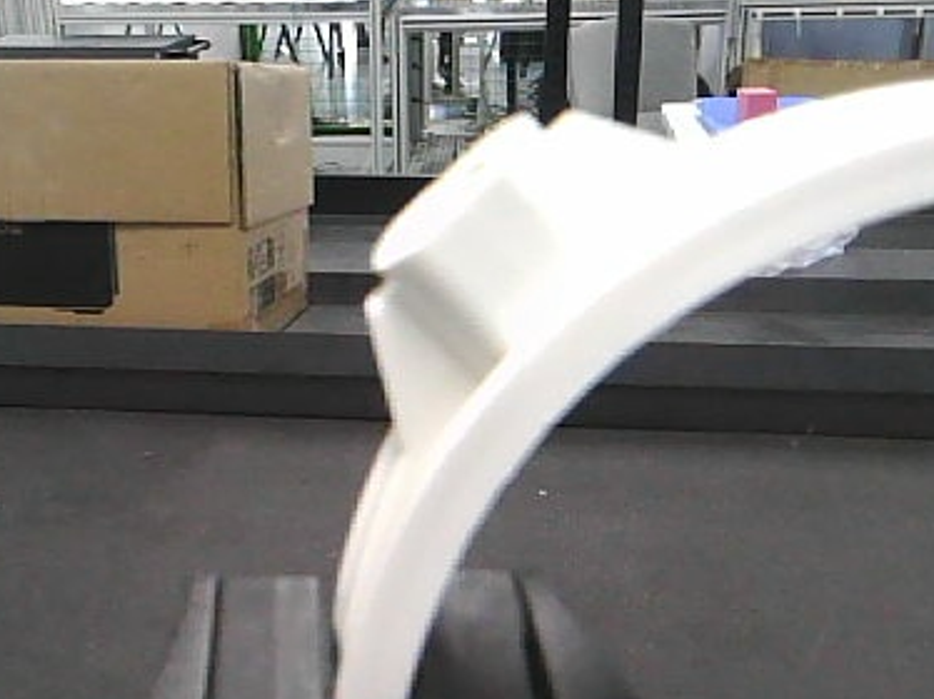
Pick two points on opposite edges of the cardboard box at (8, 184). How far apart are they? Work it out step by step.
True size ~ 21.0 cm
Edges: (8, 63), (8, 320)
Apparent size = 320 - 63 = 257 px
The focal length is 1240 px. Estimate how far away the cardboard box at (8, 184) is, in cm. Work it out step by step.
Depth = focal length * true size / apparent size = 1240 * 21.0 / 257 = 101.3 cm
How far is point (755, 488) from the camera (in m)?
0.863
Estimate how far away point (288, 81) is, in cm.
107.2
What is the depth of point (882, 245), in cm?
151.4
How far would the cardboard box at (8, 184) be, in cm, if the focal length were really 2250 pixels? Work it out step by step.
Depth = focal length * true size / apparent size = 2250 * 21.0 / 257 = 183.9 cm
